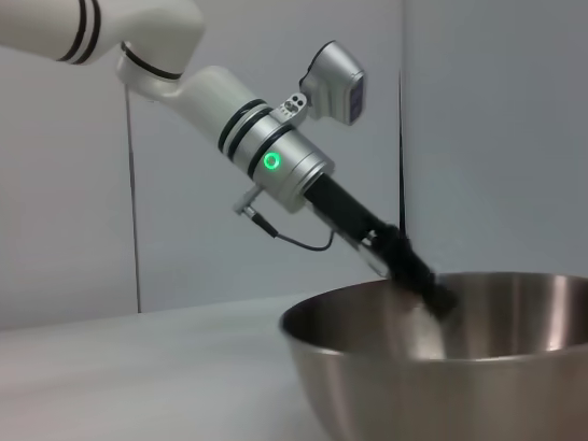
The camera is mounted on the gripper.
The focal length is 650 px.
**How far off is the bowl near (465,379) from whoever took this picture?**
320 millimetres

**From this vantage point, how far off is the spot at (7,410)?**
514 millimetres

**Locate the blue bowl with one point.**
not found

**Camera distance of the spot at (246,47)?**
867 millimetres

